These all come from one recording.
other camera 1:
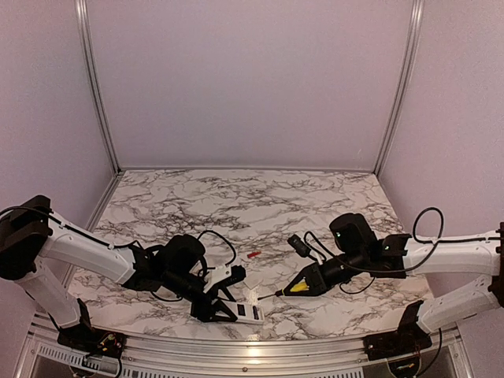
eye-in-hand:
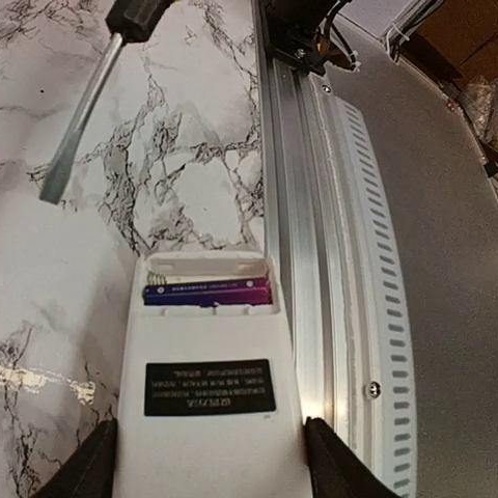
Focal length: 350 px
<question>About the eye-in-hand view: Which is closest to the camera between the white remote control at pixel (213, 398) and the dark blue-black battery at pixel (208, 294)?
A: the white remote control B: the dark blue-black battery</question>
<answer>A: the white remote control</answer>
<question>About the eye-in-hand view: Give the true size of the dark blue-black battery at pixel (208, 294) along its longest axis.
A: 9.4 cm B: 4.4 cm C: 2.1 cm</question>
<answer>B: 4.4 cm</answer>
